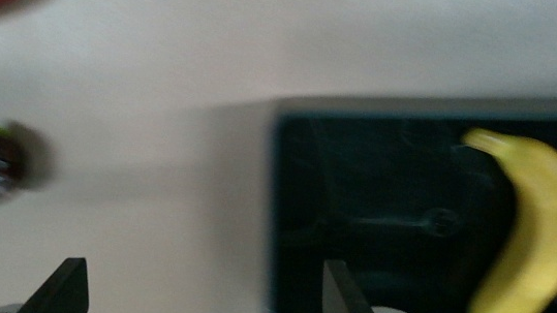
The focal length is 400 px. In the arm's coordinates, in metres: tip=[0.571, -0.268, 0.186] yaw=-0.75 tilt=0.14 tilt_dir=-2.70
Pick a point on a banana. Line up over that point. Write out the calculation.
Banana: pixel (517, 246)
Where the gripper would land: (229, 154)
Gap right in the picture: about 0.242 m
Gap up in the picture: about -0.078 m
Picture right, in the arm's axes = (cos(yaw), sin(yaw)) = (cos(-0.75), sin(-0.75)) = (0.732, -0.682)
Picture up, in the arm's axes = (-sin(yaw), cos(yaw)) = (0.682, 0.732)
Move = gap right * picture right + gap up * picture up = 0.242 * (0.732, -0.682) + (-0.078) * (0.682, 0.732) = (0.124, -0.222) m
Goal = tip + move = (0.571, -0.268) + (0.124, -0.222) = (0.695, -0.490) m
Distance to move = sqrt(0.124^2 + (-0.222)^2) = 0.254 m
Lined up before moving (within 0.02 m)? 0.254 >= 0.02, so no
